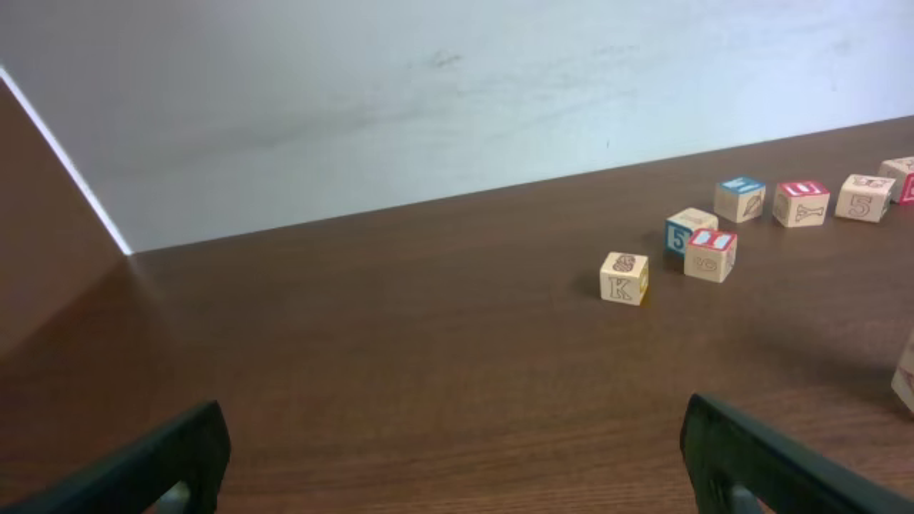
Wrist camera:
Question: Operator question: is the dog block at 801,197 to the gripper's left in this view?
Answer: No

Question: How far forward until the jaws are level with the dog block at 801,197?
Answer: 12.3 inches

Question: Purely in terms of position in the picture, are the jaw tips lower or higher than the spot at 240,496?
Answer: Higher

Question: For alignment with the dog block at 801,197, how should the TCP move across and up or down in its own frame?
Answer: 11.8 inches to the right, 2.2 inches down

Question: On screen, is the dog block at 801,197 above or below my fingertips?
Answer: Above

